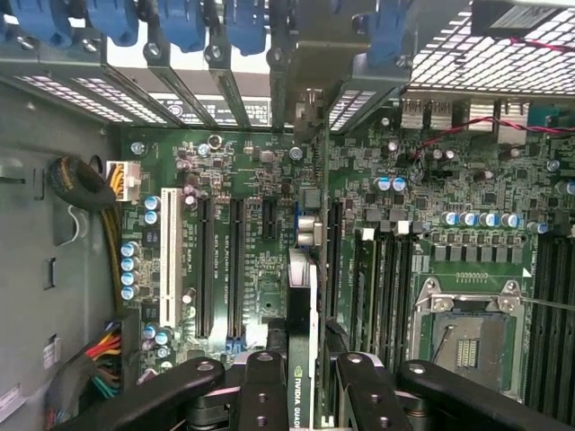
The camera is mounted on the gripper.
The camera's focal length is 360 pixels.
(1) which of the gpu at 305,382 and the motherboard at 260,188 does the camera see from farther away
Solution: the motherboard
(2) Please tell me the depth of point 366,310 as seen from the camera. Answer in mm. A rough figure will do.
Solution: 235 mm
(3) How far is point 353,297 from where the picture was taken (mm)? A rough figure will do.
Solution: 235 mm
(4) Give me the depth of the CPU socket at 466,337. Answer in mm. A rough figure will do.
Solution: 238 mm
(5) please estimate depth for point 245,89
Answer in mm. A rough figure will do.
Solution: 143 mm
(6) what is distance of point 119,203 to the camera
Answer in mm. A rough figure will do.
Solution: 224 mm
